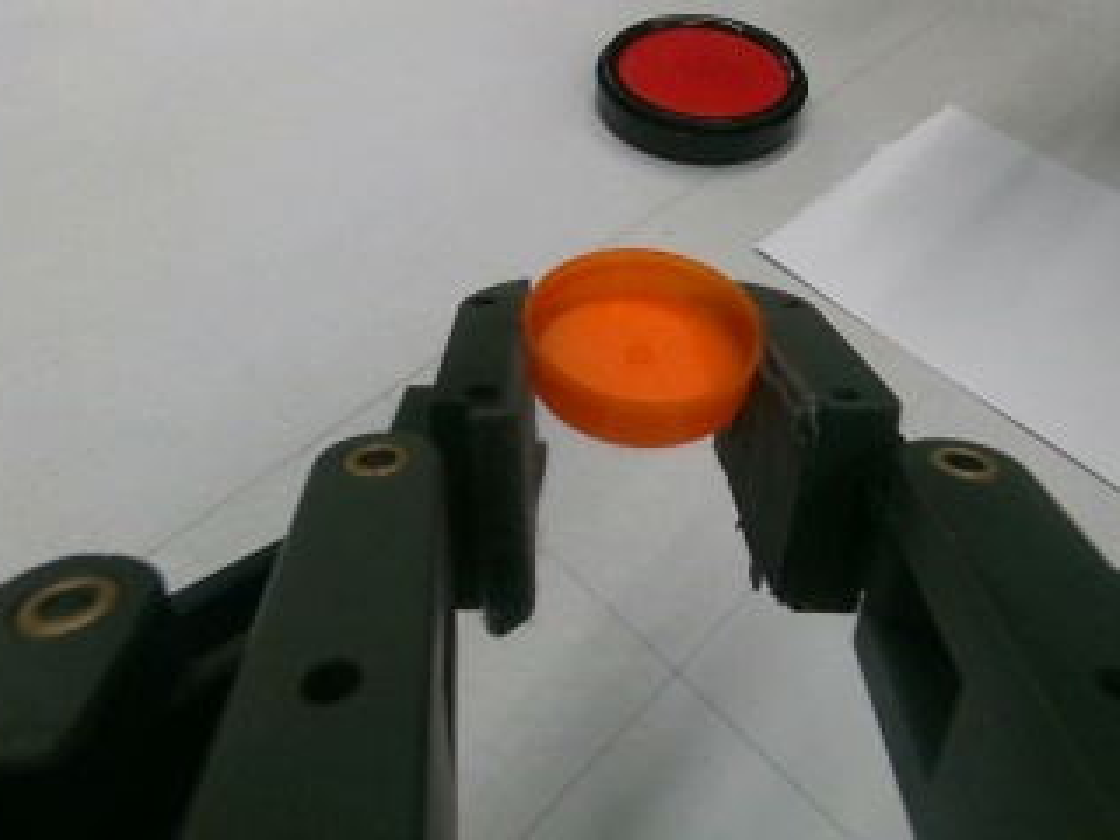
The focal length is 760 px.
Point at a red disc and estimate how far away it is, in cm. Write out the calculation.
Location: (698, 71)
Opposite edges: (621, 73), (785, 73)
Apparent span = 785 − 621 = 164 px
Real span ≈ 5.5 cm
Distance = focal length × real span / apparent span = 760 × 5.5 / 164 = 25.5 cm
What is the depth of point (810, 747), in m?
0.14
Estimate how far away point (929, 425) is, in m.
0.18
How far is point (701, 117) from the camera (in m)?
0.23
